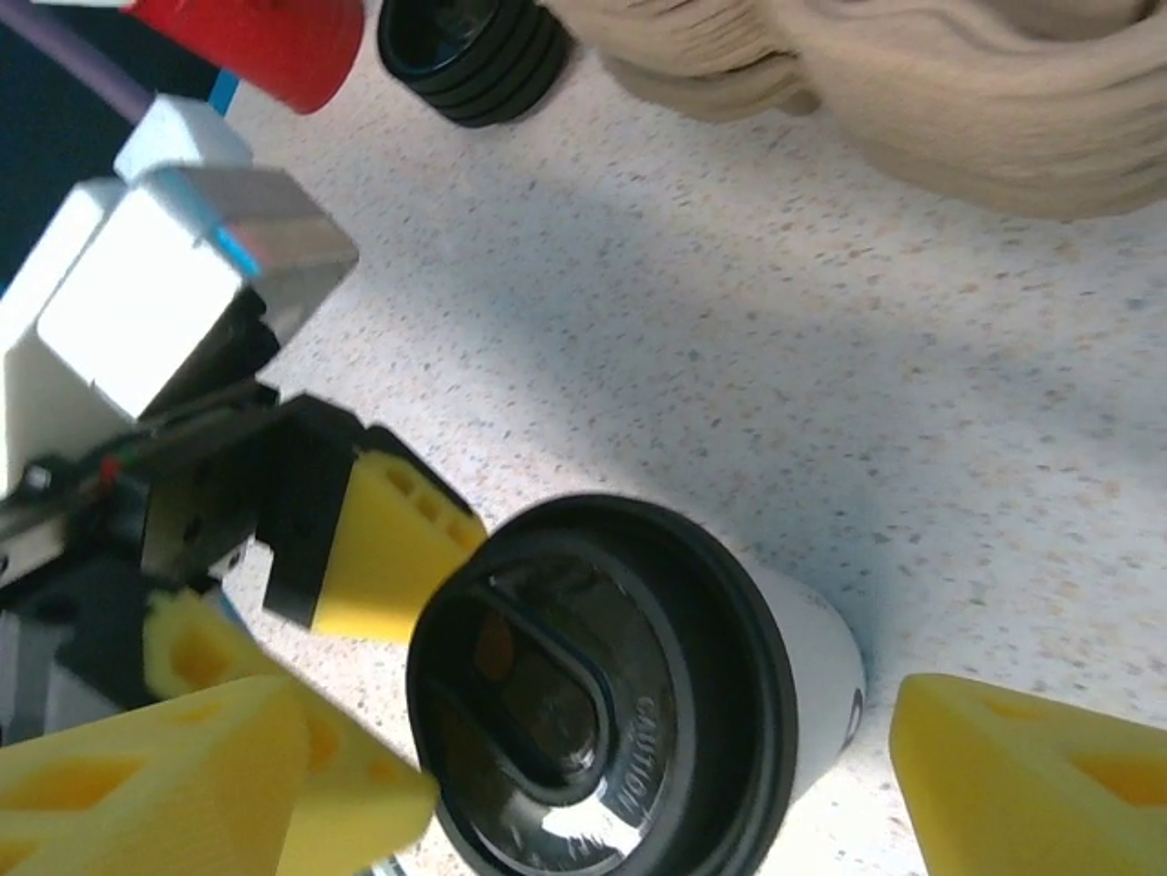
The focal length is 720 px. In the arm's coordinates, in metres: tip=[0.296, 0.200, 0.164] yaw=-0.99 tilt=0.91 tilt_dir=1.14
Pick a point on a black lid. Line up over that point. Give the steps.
Black lid: at (597, 676)
Where the gripper would land: (718, 694)
Gap right in the image ≈ -0.023 m
Gap up in the image ≈ 0.003 m
Image right, in the arm's axes = (cos(yaw), sin(yaw)) = (cos(-0.99), sin(-0.99)) = (0.549, -0.836)
Image up, in the arm's axes = (-sin(yaw), cos(yaw)) = (0.836, 0.549)
Move = gap right * image right + gap up * image up = -0.023 * (0.549, -0.836) + 0.003 * (0.836, 0.549) = (-0.010, 0.021) m
Goal = tip + move = (0.296, 0.200) + (-0.010, 0.021) = (0.286, 0.221) m
Distance to move = sqrt((-0.010)^2 + 0.021^2) = 0.023 m
Lined up before moving (within 0.02 m)? 0.023 >= 0.02, so no
